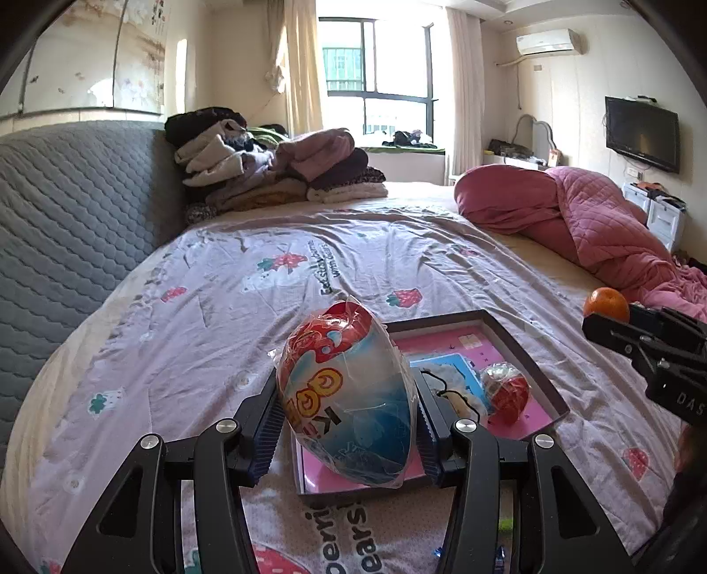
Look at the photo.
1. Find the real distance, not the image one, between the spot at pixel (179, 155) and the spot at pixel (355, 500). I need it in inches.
57.9 in
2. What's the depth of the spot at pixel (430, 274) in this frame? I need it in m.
0.560 m
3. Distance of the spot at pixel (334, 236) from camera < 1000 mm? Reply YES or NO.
YES
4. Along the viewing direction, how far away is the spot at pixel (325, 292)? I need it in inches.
20.1 in
